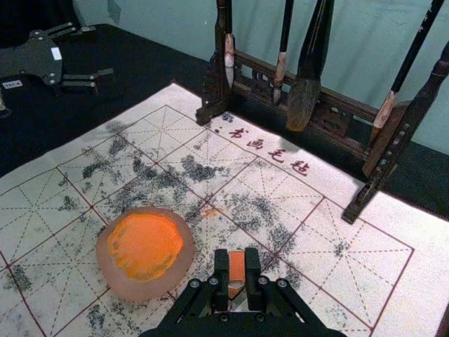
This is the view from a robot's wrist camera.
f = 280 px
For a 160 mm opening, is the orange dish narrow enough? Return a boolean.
True
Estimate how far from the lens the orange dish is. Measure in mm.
Approximately 277 mm.
